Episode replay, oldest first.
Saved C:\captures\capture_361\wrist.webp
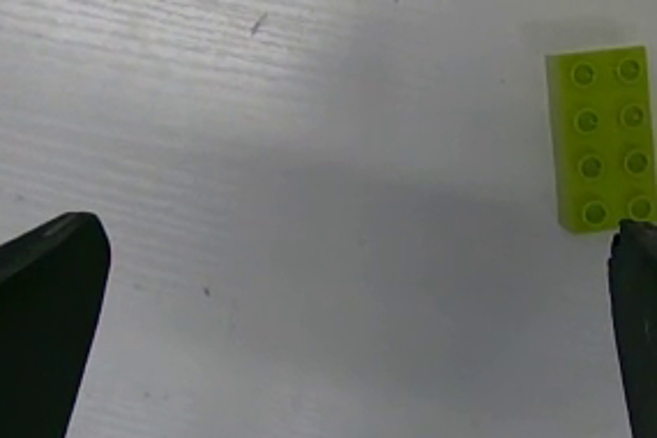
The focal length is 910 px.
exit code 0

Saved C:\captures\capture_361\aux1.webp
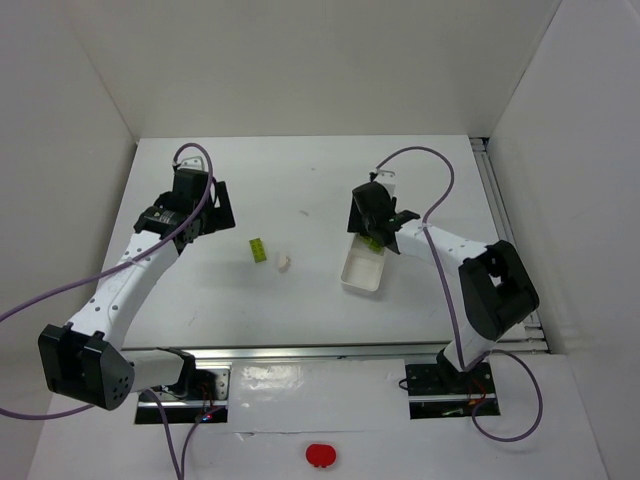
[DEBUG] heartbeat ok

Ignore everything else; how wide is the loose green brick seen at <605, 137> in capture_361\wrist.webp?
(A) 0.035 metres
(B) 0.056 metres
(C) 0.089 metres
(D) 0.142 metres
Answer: A
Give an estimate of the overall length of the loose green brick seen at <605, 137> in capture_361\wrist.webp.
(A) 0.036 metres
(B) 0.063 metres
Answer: B
